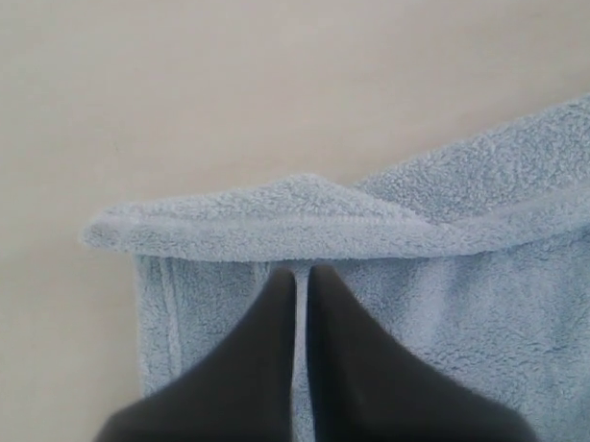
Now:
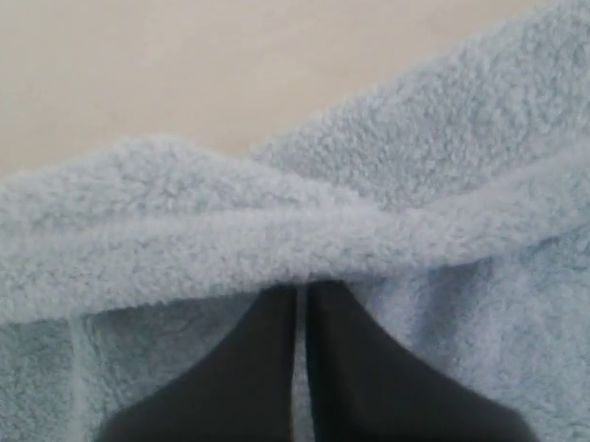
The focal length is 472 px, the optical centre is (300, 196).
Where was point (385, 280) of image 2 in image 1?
[429, 259]
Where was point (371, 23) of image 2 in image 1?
[431, 115]
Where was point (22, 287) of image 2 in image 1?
[244, 244]
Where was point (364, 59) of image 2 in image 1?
[426, 134]
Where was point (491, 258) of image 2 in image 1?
[490, 251]
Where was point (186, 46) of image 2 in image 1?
[323, 121]
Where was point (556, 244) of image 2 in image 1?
[531, 245]
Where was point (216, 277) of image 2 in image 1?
[342, 248]
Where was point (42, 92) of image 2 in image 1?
[240, 142]
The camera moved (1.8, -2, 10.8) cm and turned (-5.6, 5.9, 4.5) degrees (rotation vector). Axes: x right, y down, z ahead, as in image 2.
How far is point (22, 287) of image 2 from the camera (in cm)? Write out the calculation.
Same point in image 1: (244, 244)
Lens distortion: small
Without the rotation = (244, 244) rotated by (5.6, -5.9, -4.5) degrees = (197, 204)
Shift in x = 197 - 22 = 175 px
Pixels from centre = 197 - 300 = -103 px
Depth = (focal length · move right - pixels from centre · move ahead) / shift = (472 · 1.8 - (-103) · 10.8) / 175 = (849.6 - (-1112.4)) / 175 = 1962 / 175 = 11.2 cm
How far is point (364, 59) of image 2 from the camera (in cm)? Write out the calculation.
Same point in image 1: (426, 134)
Lens distortion: small
Without the rotation = (426, 134) rotated by (5.6, -5.9, -4.5) degrees = (370, 80)
Shift in y = 80 - 59 = 21 px
Pixels from centre = 80 - 196 = -116 px
Depth = (focal length · move down - pixels from centre · move ahead) / shift = (472 · (-2) - (-116) · 10.8) / 21 = (-944 - (-1252.8)) / 21 = 308.8 / 21 = 14.7 cm
